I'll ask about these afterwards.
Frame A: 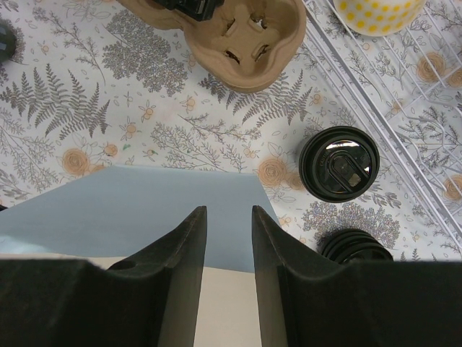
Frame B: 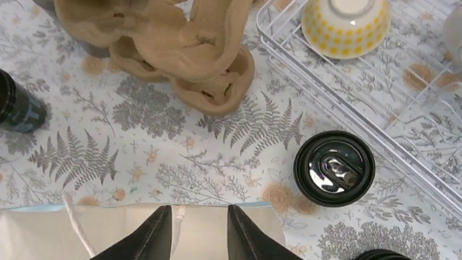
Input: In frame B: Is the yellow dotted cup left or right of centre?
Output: right
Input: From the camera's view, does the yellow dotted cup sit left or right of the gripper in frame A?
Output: right
